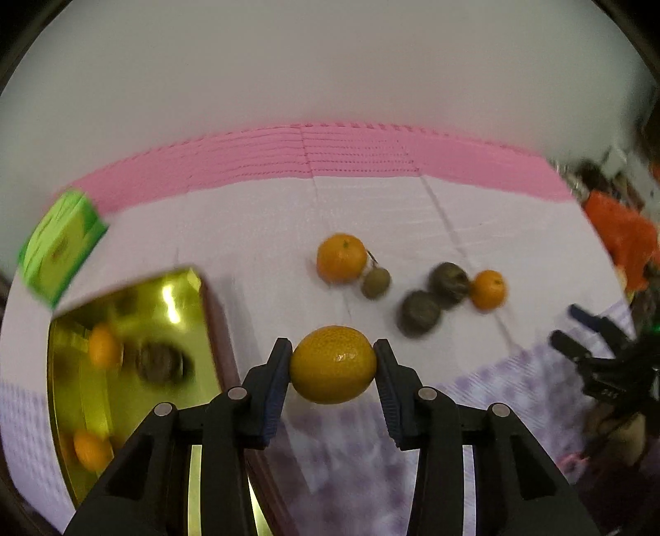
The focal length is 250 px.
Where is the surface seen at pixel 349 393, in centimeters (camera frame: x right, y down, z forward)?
(0.8, 4.8, 10.0)

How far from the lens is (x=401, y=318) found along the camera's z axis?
220 mm

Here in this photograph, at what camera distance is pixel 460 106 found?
35.0 cm

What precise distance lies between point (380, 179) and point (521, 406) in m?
0.32

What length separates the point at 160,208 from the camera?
10.46 inches

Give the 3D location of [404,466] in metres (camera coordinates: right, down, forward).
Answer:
(0.059, 0.148, 0.154)

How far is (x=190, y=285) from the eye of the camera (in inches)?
7.43

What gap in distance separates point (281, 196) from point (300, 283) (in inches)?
4.66

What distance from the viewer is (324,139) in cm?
35.3

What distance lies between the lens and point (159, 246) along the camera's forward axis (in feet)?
0.78

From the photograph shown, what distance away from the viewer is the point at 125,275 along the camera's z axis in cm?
21.5

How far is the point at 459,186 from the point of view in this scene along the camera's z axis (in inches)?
12.93

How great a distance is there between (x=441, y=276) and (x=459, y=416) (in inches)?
6.96

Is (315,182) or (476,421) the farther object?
(315,182)

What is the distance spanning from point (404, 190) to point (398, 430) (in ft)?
0.98

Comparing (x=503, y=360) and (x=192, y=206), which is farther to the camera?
(x=192, y=206)

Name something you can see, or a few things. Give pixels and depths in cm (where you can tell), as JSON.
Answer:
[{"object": "green carton", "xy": [58, 248]}, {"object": "small orange", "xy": [489, 290], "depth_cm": 21.5}, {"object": "yellow-orange mandarin", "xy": [333, 365], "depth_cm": 9.9}, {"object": "gold-lined box", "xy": [124, 371], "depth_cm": 16.7}, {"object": "dark fruit", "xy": [159, 363], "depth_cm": 15.6}, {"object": "orange bag", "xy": [619, 235]}]

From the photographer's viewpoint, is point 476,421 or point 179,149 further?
point 179,149
